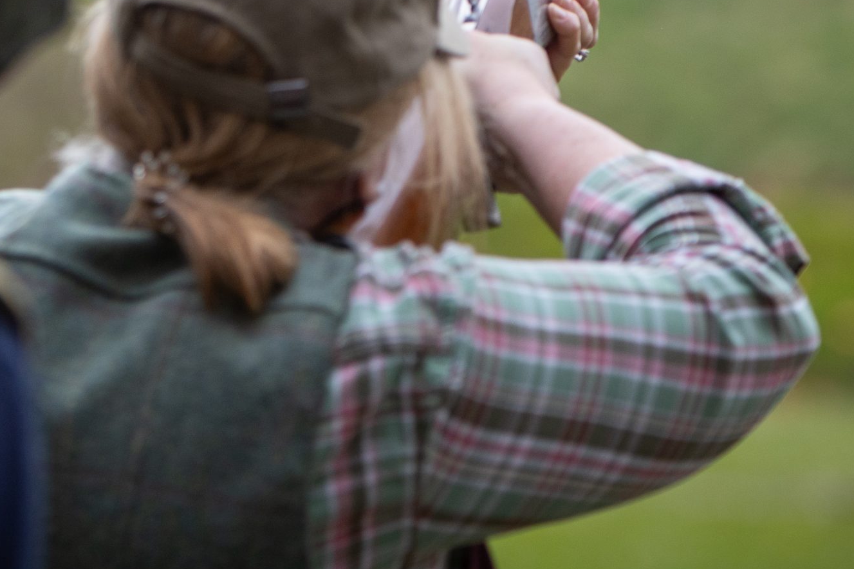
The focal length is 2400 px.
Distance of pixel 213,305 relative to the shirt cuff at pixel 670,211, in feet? 0.8 feet
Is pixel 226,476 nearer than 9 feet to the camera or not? yes
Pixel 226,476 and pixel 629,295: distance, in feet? 0.8 feet
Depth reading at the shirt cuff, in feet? 4.3 feet
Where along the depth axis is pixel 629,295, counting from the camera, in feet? 4.1 feet
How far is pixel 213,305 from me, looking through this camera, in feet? 4.0 feet
